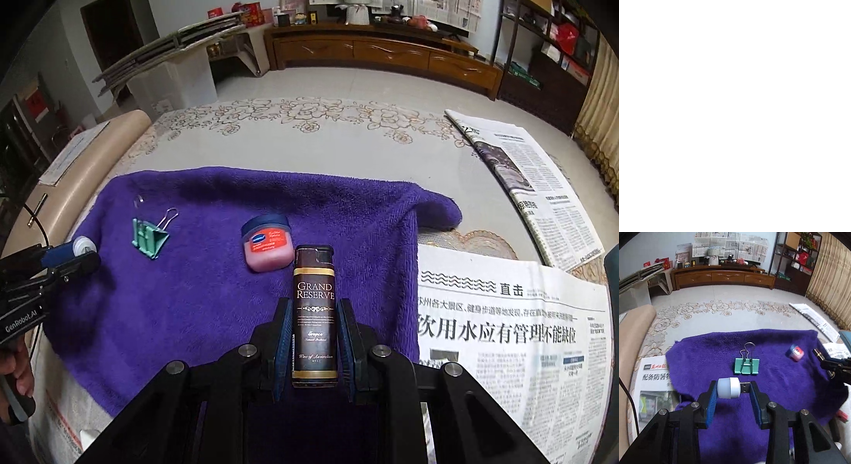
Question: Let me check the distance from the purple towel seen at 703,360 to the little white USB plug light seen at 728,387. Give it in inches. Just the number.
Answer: 3.9

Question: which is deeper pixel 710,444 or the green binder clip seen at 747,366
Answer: green binder clip seen at 747,366

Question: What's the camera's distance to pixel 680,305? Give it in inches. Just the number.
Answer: 13.1

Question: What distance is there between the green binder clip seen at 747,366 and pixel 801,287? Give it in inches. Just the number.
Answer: 110.8

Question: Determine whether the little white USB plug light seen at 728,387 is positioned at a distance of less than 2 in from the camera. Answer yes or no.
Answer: no

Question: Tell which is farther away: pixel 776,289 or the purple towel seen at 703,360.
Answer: pixel 776,289

